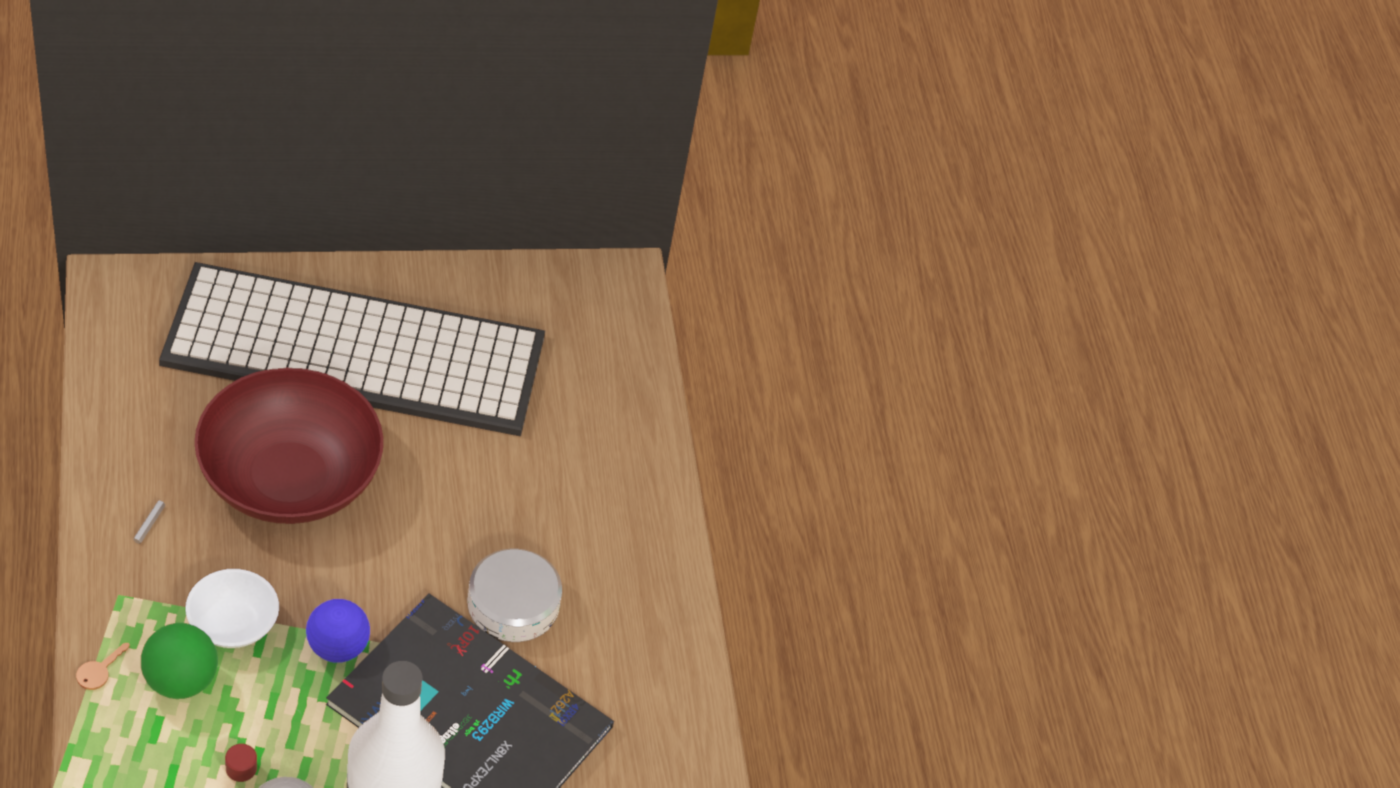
**Question:** The book at pixel x=479, y=703: less than 10 ft from camera?
**Answer:** yes

**Question:** The spot at pixel x=966, y=650: less than 20 ft from camera?
**Answer:** yes

**Question:** The bowl at pixel x=233, y=607: less than 10 ft from camera?
**Answer:** yes

**Question:** The can at pixel x=514, y=595: less than 10 ft from camera?
**Answer:** yes

**Question:** The spot at pixel x=676, y=298: less than 5.3 ft from camera?
**Answer:** no

